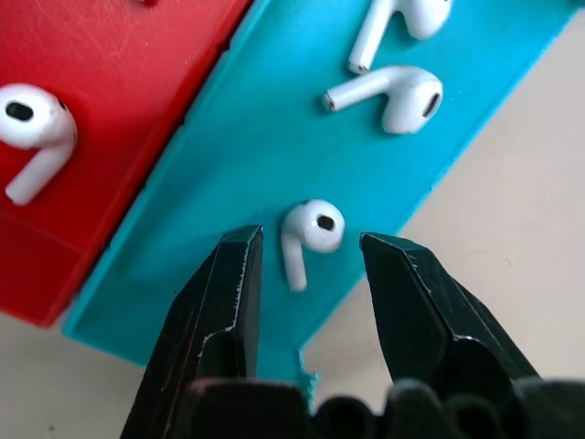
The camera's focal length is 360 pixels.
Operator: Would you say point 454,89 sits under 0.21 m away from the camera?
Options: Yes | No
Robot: Yes
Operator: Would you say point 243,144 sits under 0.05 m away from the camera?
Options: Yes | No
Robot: No
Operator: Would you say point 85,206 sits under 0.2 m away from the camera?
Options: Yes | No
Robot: Yes
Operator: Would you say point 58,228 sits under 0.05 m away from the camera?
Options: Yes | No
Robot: No
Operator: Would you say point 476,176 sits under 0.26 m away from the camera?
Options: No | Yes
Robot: Yes
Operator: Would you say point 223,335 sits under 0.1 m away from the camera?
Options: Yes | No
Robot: Yes
